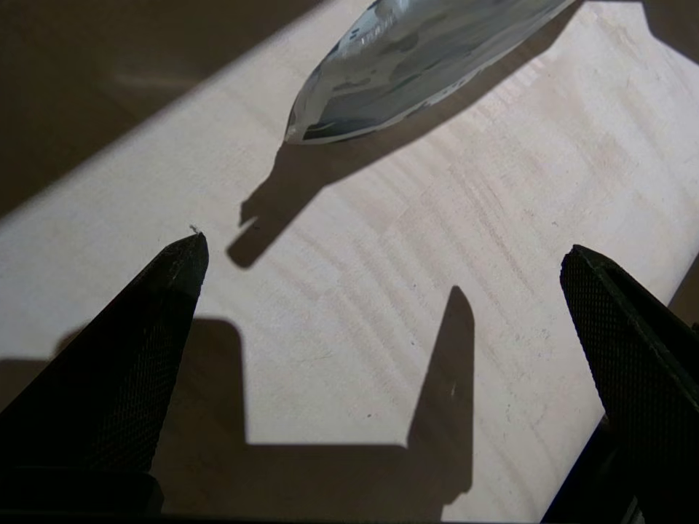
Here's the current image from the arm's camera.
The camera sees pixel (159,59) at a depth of 15 centimetres.
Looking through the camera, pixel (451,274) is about 17 centimetres away.
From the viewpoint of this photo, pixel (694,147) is 24 centimetres away.
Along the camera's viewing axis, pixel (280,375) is 14 centimetres out.
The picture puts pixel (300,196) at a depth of 16 centimetres.
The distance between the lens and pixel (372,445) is 15 centimetres.
